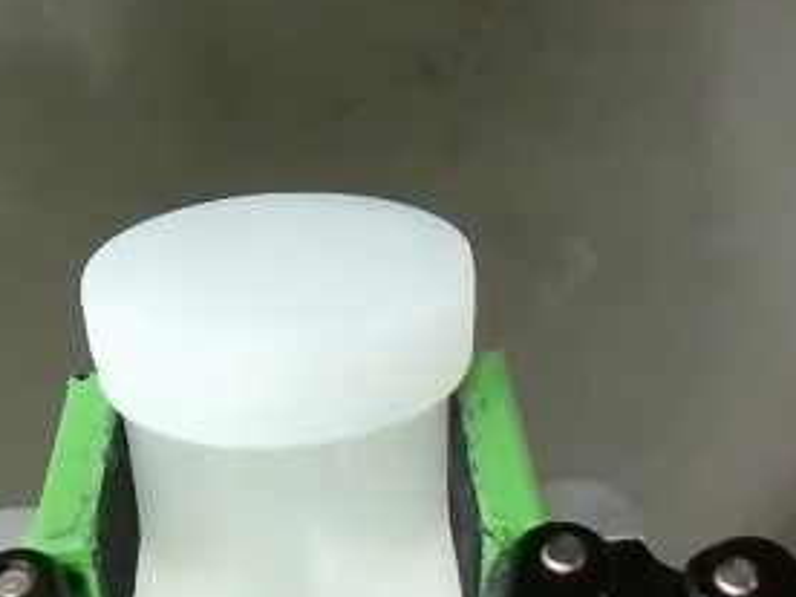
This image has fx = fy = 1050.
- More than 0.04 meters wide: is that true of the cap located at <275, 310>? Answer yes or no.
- yes
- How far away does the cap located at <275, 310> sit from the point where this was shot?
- 12 centimeters
